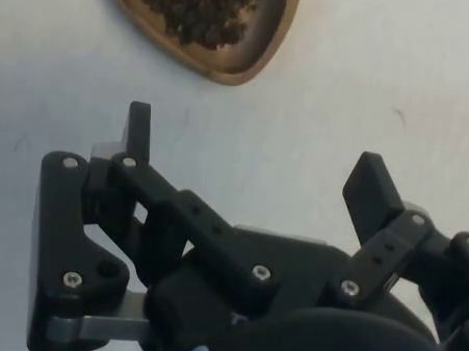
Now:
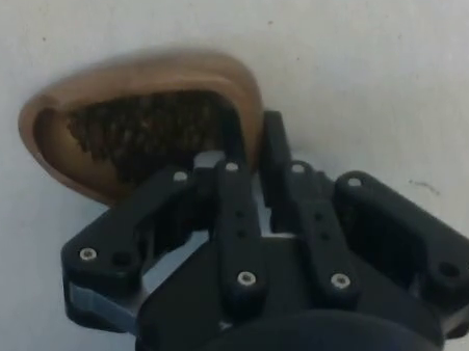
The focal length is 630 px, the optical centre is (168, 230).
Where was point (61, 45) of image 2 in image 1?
out of view
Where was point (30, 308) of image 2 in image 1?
[71, 131]
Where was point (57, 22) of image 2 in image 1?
out of view
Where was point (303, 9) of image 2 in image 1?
out of view
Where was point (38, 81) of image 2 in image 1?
out of view
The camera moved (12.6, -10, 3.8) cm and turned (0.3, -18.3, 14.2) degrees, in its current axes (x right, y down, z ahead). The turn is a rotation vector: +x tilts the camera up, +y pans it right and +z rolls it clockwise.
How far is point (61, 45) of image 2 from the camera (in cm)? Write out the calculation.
Same point in image 1: out of view, so can't triangulate
Depth ≈ 25.4 cm
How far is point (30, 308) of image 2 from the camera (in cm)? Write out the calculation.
Same point in image 1: (71, 131)
Lens distortion: small
Corrected for the turn = (71, 131) rotated by (-0.3, 18.3, -14.2) degrees = (251, 136)
Parallax in x = 251 − 30 = 221 px
Pixels from centre = 251 − 168 = 83 px
Depth = (focal length × move right − pixels from centre × move ahead) ÷ parallax = (630 × 12.6 − 83 × 3.8) ÷ 221 = (7938 − 315.4) ÷ 221 = 7622.6 ÷ 221 = 34.5 cm
